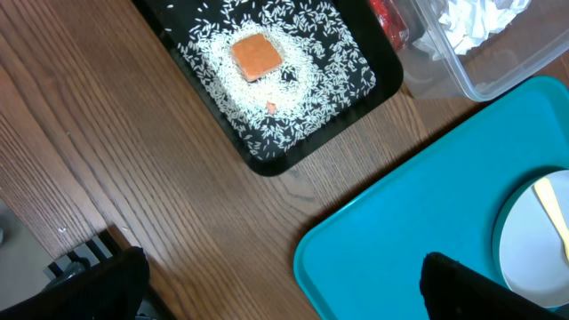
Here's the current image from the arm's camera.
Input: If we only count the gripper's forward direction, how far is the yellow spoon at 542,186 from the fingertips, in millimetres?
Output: 253 mm
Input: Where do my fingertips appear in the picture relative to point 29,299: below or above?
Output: above
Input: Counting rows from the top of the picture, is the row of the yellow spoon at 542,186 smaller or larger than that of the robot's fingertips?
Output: smaller
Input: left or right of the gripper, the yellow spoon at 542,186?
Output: right
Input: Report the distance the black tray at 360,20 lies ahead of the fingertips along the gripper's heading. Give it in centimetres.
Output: 26.5 cm
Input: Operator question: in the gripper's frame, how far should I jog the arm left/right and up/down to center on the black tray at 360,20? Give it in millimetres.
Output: right: 78 mm, up: 72 mm
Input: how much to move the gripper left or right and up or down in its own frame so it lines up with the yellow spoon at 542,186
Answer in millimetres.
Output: right: 338 mm, down: 123 mm
